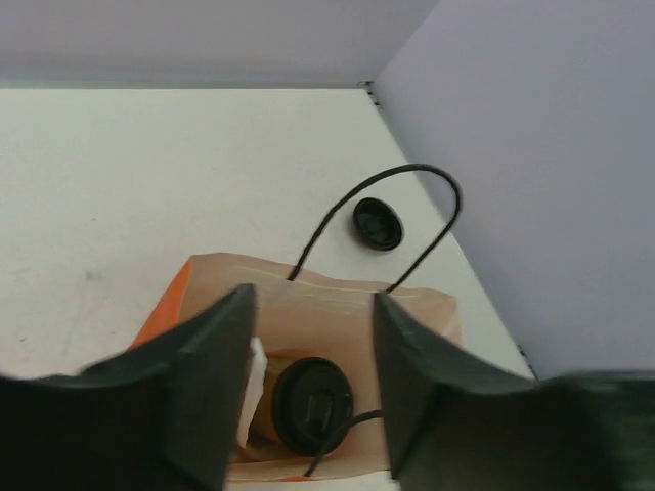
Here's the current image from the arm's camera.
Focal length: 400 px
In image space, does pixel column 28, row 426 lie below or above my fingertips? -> below
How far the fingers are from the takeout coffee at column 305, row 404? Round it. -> 25 centimeters
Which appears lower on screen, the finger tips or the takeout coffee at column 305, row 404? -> the takeout coffee at column 305, row 404
